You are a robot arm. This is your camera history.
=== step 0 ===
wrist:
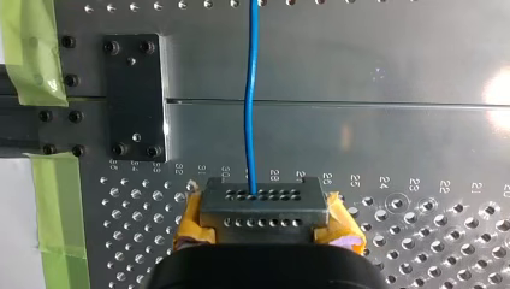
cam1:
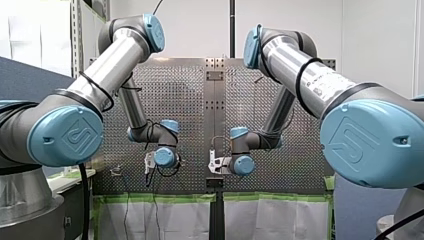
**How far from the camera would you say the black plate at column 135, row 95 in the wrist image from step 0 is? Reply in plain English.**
The black plate at column 135, row 95 in the wrist image from step 0 sits 288 millimetres from the camera.

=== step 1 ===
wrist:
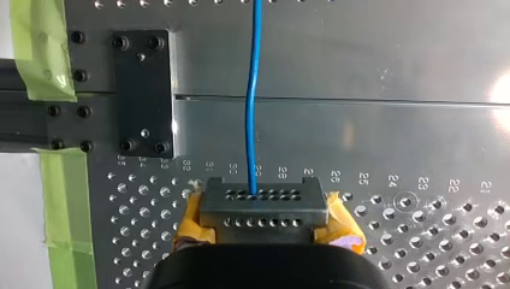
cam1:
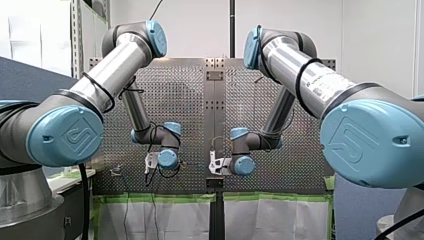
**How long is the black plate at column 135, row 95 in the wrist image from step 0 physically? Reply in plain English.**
The physical length of the black plate at column 135, row 95 in the wrist image from step 0 comes to roughly 98 millimetres.

